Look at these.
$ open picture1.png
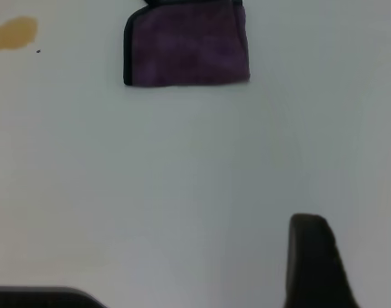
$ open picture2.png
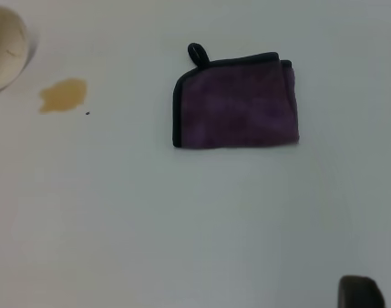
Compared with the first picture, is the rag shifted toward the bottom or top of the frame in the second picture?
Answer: bottom
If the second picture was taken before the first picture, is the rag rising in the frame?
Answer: yes
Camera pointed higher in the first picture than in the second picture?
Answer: no
